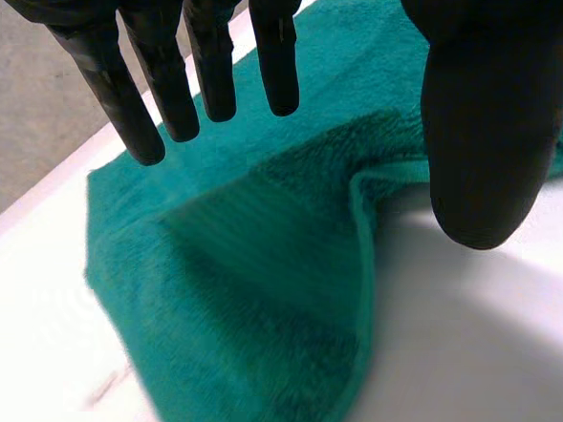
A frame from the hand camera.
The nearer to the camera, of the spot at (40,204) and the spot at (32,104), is the spot at (40,204).
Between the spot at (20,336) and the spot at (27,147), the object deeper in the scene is the spot at (27,147).
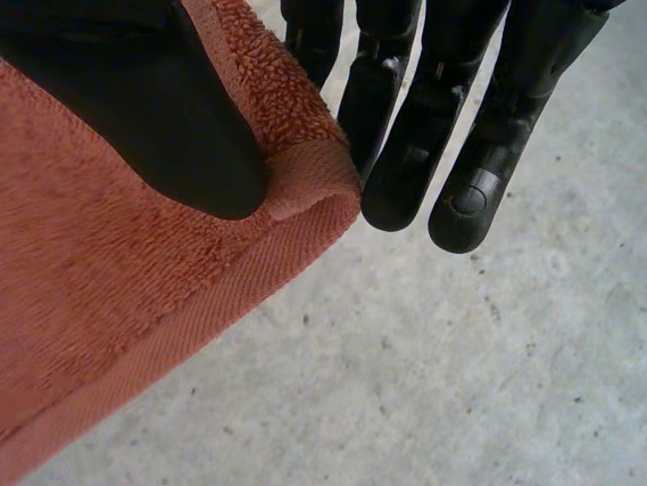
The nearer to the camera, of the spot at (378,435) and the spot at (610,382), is the spot at (378,435).
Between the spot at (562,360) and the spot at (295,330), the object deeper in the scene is the spot at (562,360).
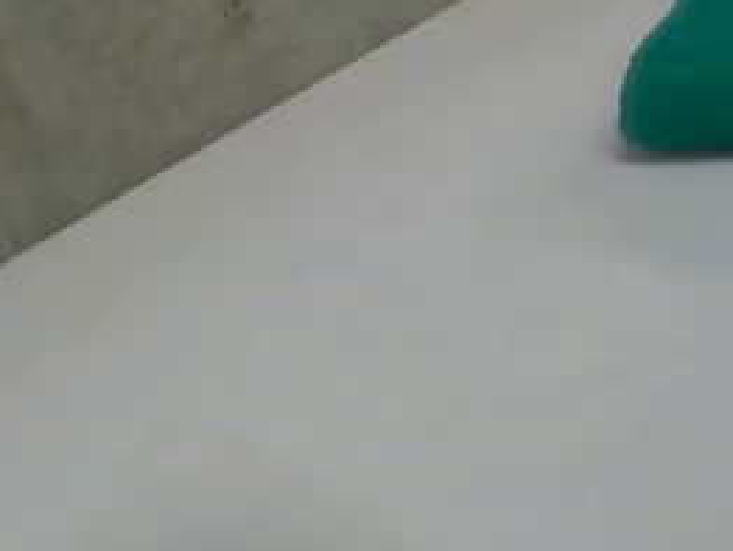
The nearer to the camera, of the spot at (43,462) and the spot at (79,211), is the spot at (43,462).
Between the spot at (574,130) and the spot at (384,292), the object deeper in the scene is the spot at (574,130).
